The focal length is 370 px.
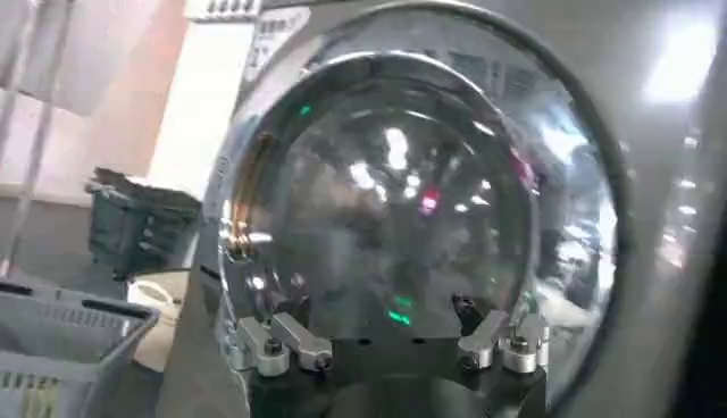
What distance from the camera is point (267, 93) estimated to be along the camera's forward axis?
1.679 ft

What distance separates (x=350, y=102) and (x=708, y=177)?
398 mm

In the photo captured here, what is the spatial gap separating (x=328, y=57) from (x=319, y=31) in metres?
0.084

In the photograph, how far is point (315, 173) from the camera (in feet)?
1.713

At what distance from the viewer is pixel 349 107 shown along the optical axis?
1.633 ft

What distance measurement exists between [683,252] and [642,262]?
0.125ft

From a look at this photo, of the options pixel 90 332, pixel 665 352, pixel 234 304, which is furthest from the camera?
pixel 90 332

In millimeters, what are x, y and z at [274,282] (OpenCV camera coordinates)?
(-132, 97, 533)

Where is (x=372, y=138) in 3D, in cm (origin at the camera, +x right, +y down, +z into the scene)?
(0.8, -10.1, 49.1)

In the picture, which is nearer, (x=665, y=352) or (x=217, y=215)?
(x=665, y=352)

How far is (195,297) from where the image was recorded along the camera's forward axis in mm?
603

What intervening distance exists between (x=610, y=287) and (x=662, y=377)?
3.83 inches

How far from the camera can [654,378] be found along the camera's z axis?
1.194ft

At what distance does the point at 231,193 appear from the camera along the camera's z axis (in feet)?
1.729

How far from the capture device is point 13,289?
30.79 inches

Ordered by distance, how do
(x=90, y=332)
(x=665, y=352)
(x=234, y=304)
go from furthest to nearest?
1. (x=90, y=332)
2. (x=234, y=304)
3. (x=665, y=352)

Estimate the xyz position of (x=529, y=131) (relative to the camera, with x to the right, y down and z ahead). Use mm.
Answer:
(179, -91, 402)

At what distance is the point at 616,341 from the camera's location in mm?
374

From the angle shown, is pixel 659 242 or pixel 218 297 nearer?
pixel 659 242

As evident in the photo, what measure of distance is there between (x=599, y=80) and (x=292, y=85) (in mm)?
362

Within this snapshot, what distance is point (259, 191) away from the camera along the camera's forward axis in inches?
21.39

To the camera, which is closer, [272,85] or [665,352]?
[665,352]

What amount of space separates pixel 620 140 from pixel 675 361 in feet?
0.755
